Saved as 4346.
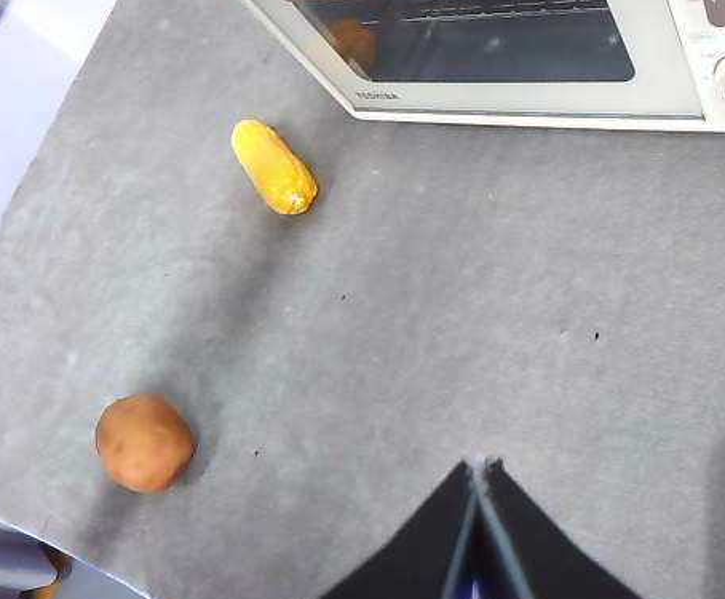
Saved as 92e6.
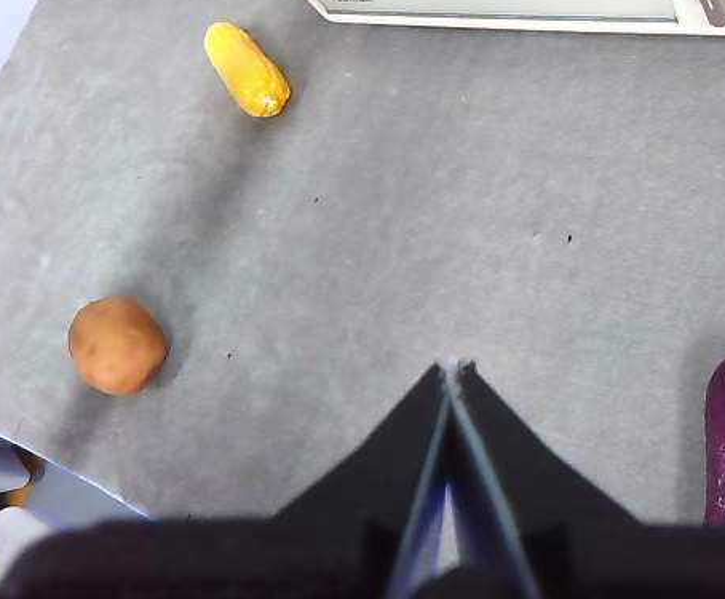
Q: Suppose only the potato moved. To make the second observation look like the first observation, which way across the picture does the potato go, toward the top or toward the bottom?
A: toward the bottom
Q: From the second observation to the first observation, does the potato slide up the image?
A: no
